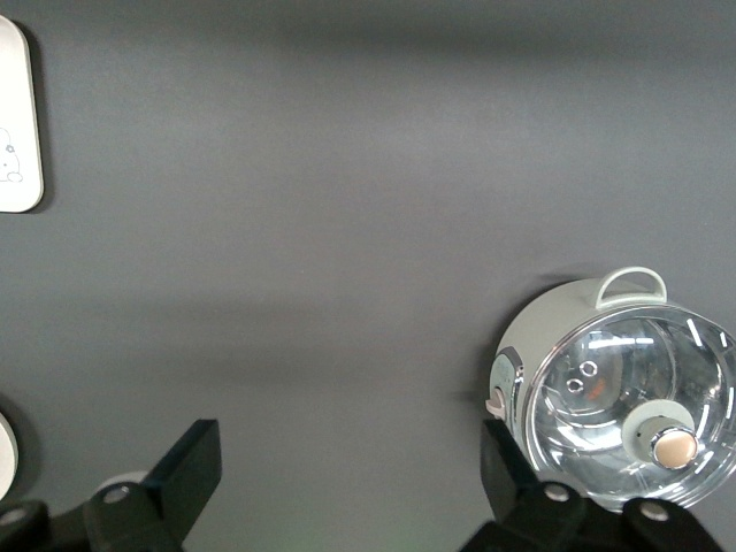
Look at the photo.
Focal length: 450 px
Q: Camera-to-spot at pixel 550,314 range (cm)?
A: approximately 49.4 cm
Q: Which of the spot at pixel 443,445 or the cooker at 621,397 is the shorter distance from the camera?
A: the cooker at 621,397
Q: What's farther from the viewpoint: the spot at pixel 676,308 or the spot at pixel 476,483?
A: the spot at pixel 476,483
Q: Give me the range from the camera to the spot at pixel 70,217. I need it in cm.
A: approximately 54.7 cm
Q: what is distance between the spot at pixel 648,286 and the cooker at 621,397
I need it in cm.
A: approximately 16.2 cm
